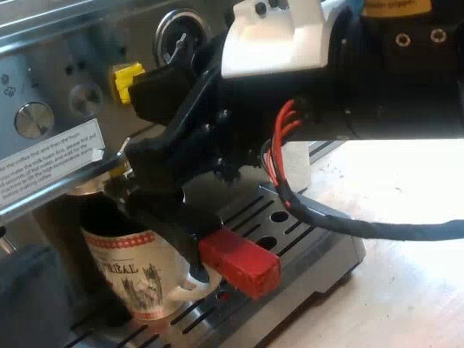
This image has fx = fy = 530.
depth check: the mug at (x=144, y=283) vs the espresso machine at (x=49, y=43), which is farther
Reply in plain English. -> Given the mug at (x=144, y=283) and the espresso machine at (x=49, y=43), the farther one from the lens is the mug.
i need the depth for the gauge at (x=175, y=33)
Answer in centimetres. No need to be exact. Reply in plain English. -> From the viewpoint of this photo, the gauge at (x=175, y=33) is 33 cm away.
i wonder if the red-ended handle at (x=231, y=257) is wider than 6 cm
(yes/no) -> No.
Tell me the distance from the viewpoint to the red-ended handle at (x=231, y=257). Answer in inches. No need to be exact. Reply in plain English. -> The range from the camera to the red-ended handle at (x=231, y=257) is 11 in.
